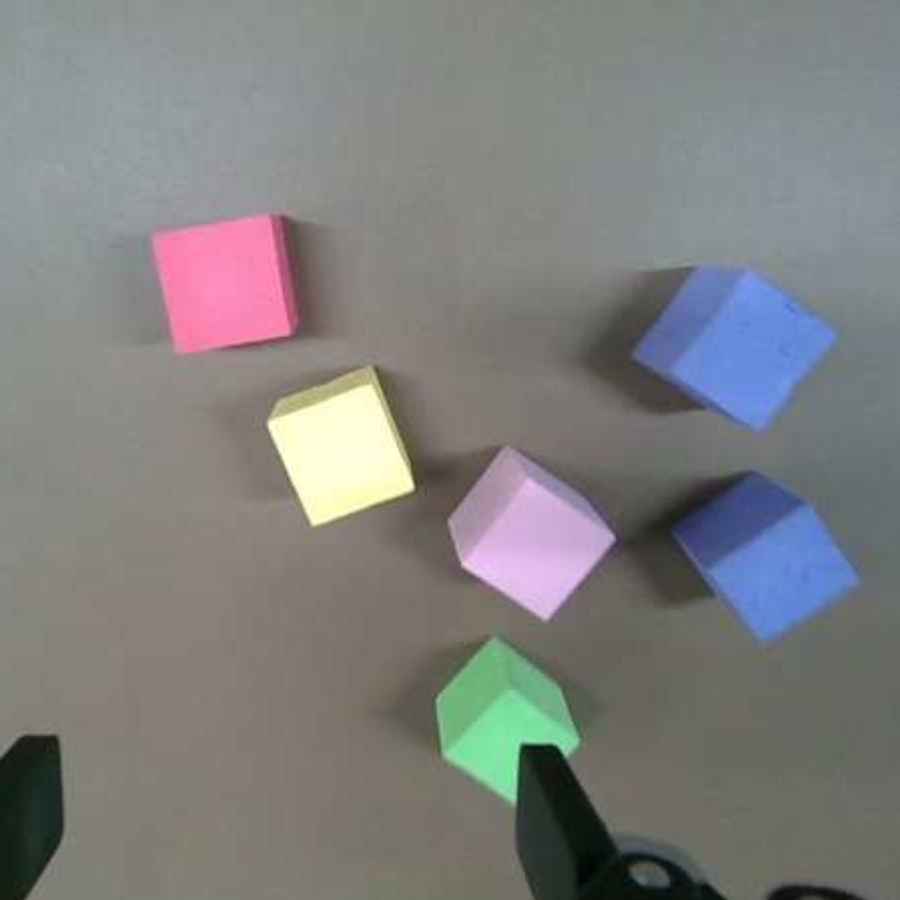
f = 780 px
Horizontal position check: is the matte purple cube @ (730, 339) right or left of the pink block @ (223, 271) in the image?
right

Left or right: which way does the matte purple cube @ (730, 339) travel to reach the yellow block @ (335, 435) in this shot?
left

Robot gripper fingers open to 10 cm: is the matte purple cube @ (730, 339) narrow enough to fit between them? True or false?
True.

Quick one: in the image, is the pink block @ (223, 271) down or up from the yellow block @ (335, 435)?
up

Is the measured width of the pink block @ (223, 271) above 11 cm? True or false?
False.

